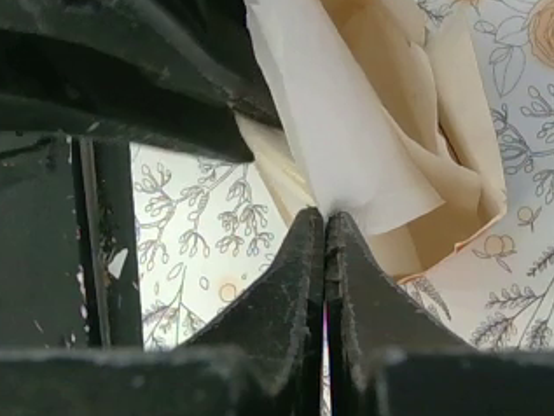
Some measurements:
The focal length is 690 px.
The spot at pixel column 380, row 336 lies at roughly 8.4 centimeters from the camera.
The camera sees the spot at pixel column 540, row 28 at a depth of 31.1 centimeters.
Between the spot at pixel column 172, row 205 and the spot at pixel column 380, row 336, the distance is 28.8 centimeters.
